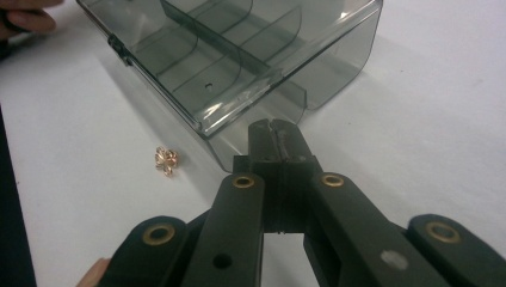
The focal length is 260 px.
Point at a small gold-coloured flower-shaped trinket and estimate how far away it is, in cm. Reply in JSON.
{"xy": [166, 157], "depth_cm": 15.7}
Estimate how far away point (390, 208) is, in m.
0.12
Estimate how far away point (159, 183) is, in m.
0.16
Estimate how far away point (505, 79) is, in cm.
15.4
